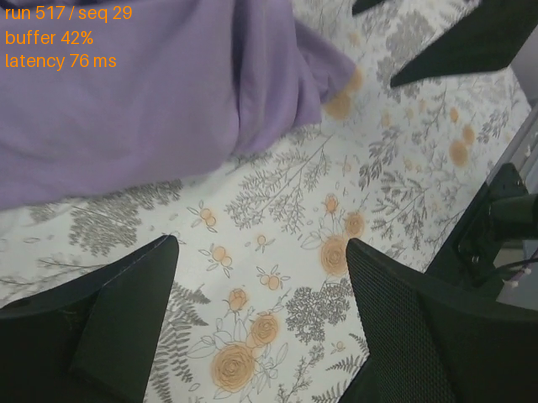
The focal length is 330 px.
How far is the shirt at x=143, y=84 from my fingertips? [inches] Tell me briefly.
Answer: The shirt at x=143, y=84 is 4.8 inches away.
